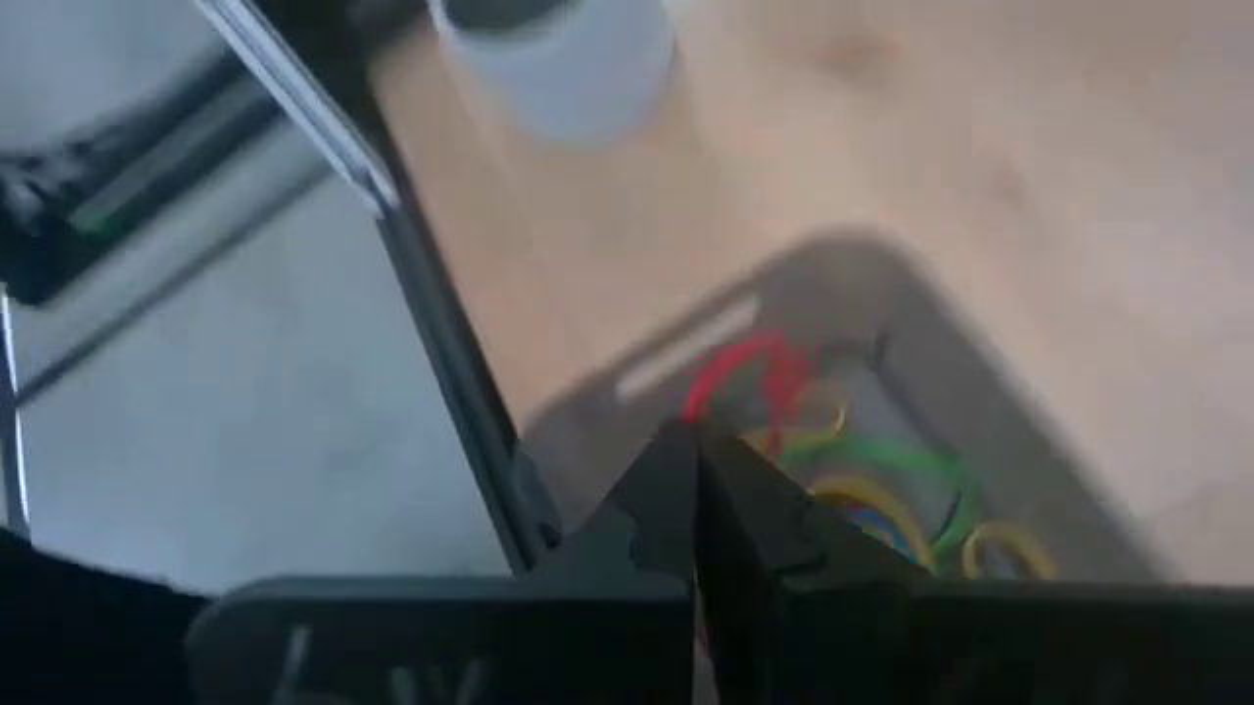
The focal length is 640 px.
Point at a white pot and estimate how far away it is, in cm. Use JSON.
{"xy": [577, 67], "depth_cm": 27.2}
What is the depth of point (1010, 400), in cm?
23.1
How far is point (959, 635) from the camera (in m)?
0.04
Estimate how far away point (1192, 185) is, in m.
0.23
